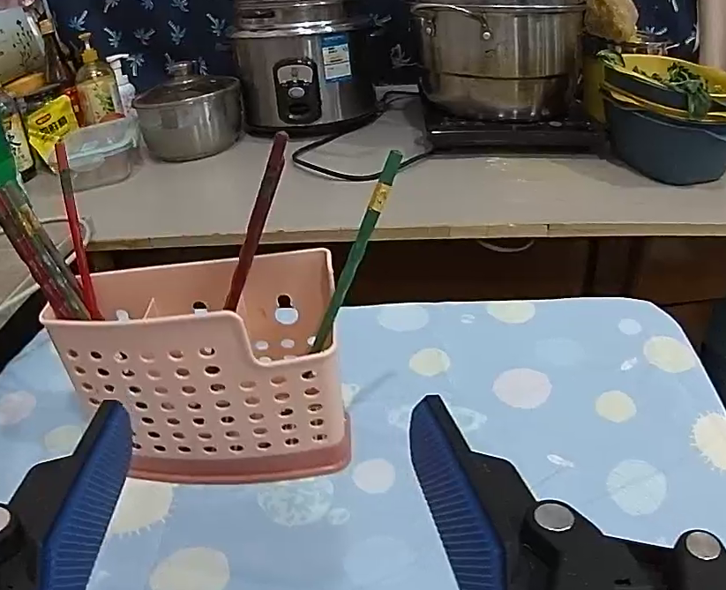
Operator: What is the distance between the camera and pixel (x=707, y=488)?
A) 26 in
B) 13 in
C) 54 in
Robot: B
Operator: What is the distance between the camera and pixel (x=33, y=184)?
A) 18 in
B) 33 in
Robot: B
Operator: What is the distance between the camera and pixel (x=624, y=261)?
A) 15 in
B) 30 in
C) 8 in
Robot: B
Operator: What is the distance between the camera and pixel (x=599, y=332)?
A) 38 in
B) 77 in
C) 19 in
D) 9 in
Robot: C
Operator: What is the distance between the camera and pixel (x=715, y=349)?
A) 17 in
B) 33 in
C) 64 in
Robot: B
Operator: What is the distance between the camera and pixel (x=652, y=170)?
A) 13 in
B) 125 in
C) 58 in
D) 27 in
Robot: D
Operator: Estimate how far from the lens pixel (x=184, y=152) is.
A) 51 in
B) 77 in
C) 33 in
Robot: C
Operator: Estimate the real-world distance between pixel (x=33, y=184) and pixel (x=652, y=170).
A) 14 in
B) 24 in
C) 40 in
Robot: C
